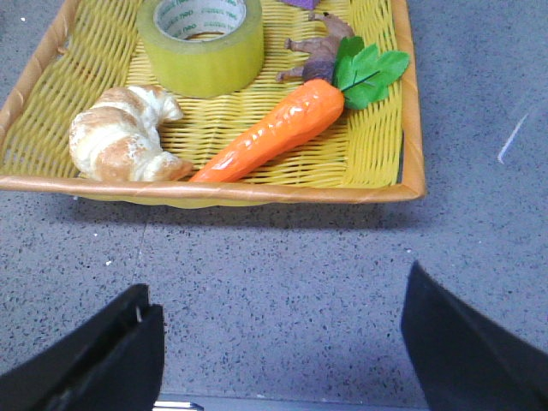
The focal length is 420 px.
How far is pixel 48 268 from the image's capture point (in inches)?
12.22

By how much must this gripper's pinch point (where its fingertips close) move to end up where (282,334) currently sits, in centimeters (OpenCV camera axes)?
(0.5, 6.0, 16.5)

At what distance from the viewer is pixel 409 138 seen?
28.0 centimetres

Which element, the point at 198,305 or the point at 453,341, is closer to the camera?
the point at 453,341

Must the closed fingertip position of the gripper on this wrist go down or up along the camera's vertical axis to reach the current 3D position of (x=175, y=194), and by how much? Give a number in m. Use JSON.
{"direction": "up", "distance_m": 0.032}

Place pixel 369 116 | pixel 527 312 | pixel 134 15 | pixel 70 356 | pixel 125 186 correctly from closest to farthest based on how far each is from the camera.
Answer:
pixel 70 356 < pixel 125 186 < pixel 527 312 < pixel 369 116 < pixel 134 15

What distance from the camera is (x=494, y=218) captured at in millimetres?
323

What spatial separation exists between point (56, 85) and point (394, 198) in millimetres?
275

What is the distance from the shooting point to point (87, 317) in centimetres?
29.1

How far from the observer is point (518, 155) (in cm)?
35.3

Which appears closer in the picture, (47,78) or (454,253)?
(454,253)

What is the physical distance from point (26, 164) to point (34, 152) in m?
0.01

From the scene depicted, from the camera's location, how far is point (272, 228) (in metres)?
0.32

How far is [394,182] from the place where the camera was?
27.5cm

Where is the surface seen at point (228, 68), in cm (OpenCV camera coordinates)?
(-3.7, -10.9, 36.3)

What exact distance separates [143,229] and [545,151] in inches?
13.16

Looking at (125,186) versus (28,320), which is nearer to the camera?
(125,186)

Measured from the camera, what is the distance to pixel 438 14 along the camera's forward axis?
0.46 metres

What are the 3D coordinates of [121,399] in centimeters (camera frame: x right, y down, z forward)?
(-3.2, 4.4, 9.1)

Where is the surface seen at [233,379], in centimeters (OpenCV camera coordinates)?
(-2.4, 11.6, 26.8)

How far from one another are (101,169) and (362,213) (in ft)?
0.64

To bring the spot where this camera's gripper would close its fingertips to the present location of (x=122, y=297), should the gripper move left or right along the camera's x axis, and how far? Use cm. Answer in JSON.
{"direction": "left", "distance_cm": 3.9}

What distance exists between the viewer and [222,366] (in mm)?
272

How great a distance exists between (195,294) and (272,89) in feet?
0.65

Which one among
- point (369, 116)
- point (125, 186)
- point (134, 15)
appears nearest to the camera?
point (125, 186)

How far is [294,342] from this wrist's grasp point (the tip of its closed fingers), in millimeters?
175
